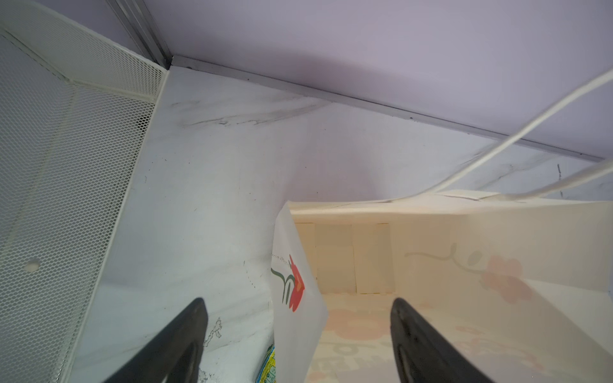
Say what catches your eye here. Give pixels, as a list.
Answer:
- side wall (298, 331)

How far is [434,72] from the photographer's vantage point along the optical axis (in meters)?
0.369

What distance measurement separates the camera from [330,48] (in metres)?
0.362

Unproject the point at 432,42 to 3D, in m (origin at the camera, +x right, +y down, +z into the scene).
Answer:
(0.197, -0.204, 0.322)

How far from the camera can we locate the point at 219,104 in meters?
0.404

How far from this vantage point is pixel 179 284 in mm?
334

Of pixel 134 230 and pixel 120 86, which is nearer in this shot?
pixel 120 86

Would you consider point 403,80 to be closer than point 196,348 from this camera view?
No

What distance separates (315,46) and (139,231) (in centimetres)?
40.3

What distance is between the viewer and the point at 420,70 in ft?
1.215

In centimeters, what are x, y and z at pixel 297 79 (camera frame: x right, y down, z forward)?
(-0.6, -20.6, 43.8)

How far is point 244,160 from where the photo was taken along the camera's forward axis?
1.274ft

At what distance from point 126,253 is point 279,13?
415mm

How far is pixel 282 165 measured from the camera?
1.295 feet

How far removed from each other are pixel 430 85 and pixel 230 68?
38.4 cm

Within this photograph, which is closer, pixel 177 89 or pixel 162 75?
pixel 162 75

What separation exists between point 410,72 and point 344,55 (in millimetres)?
120

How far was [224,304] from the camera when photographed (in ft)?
1.102
